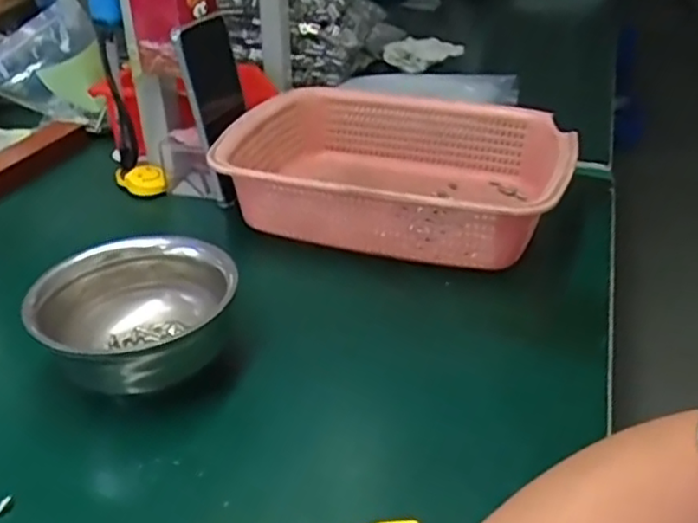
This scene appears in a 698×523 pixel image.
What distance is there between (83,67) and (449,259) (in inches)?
19.70

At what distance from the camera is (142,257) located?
464 millimetres

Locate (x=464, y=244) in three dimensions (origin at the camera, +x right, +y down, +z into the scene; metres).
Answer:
(0.090, -0.013, 0.534)

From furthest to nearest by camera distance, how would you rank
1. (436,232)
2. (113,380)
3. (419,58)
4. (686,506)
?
1. (419,58)
2. (436,232)
3. (113,380)
4. (686,506)

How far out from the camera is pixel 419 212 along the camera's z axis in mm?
516

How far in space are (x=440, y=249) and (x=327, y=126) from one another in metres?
0.230

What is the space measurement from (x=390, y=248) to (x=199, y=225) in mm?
220

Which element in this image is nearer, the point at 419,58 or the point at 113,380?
the point at 113,380

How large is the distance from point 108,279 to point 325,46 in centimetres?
57.0

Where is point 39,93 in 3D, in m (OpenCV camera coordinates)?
(-0.359, -0.194, 0.793)

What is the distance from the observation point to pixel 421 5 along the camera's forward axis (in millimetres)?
1644

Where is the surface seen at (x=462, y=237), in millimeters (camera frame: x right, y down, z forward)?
(88, -18, 527)

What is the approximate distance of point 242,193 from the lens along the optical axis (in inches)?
22.63

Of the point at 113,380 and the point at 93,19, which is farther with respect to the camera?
the point at 93,19

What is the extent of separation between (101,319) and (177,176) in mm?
292

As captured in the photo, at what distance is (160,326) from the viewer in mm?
477

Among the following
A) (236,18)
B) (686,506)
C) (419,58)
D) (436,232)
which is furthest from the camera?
(419,58)

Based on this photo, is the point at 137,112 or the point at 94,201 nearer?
the point at 137,112

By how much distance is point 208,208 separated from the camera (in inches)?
26.35

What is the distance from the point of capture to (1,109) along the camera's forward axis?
2.592ft

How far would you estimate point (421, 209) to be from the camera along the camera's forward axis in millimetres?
512

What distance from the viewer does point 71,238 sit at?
77.6 cm
